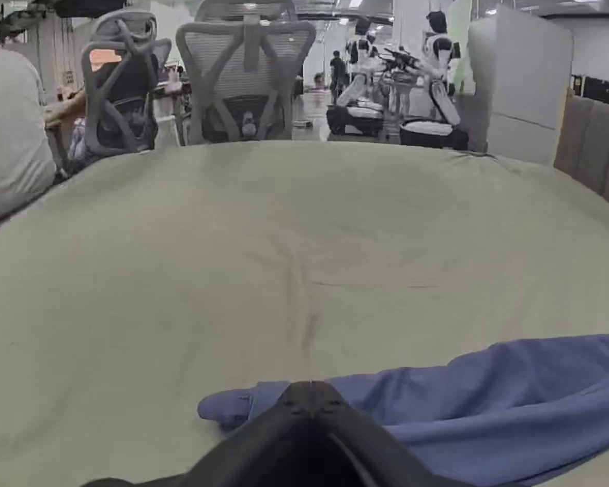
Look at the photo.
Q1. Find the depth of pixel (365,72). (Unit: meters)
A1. About 3.13 meters

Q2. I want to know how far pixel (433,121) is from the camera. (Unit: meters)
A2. About 2.72 meters

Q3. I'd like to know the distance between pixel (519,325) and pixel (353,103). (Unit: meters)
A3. About 3.90 meters

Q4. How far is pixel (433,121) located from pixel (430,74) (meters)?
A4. About 0.52 meters

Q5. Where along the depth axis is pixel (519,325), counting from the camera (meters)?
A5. About 0.27 meters

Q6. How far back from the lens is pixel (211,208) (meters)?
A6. About 0.52 meters

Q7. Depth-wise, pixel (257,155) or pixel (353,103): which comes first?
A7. Pixel (257,155)

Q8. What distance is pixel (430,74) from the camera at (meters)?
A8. About 2.35 meters

